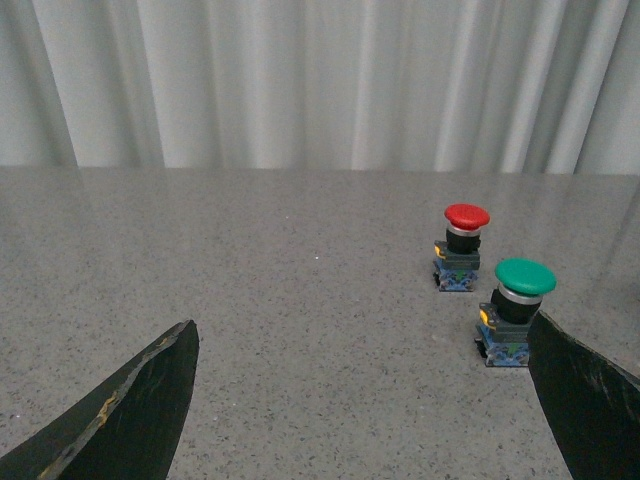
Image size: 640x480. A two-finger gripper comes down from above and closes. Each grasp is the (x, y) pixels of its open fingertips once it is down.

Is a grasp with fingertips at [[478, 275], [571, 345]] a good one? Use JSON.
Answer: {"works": true}

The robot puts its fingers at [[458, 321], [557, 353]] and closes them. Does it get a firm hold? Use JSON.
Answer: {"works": false, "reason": "misses"}

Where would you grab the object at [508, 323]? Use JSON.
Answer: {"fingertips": [[471, 294], [561, 322]]}

